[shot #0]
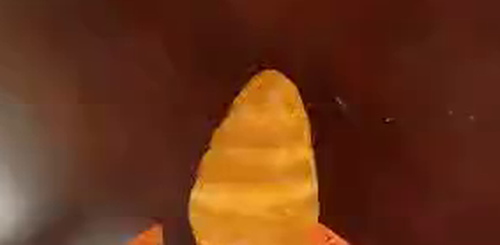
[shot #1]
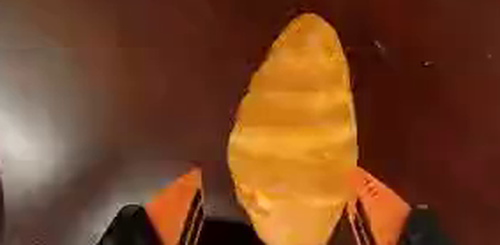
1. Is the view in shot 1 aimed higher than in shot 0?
no
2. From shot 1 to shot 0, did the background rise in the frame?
no
